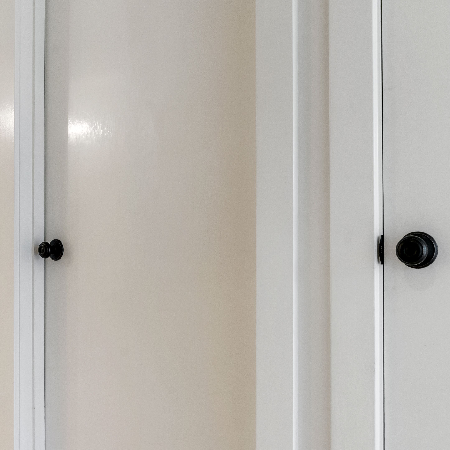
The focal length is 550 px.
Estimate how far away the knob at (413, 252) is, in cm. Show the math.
Endpoints: (395, 249), (437, 249)
Actual span ≈ 7.7 cm
Apparent span = 437 − 395 = 42 px
Depth = focal length × actual span / apparent span = 550 × 7.7 / 42 = 100.8 cm
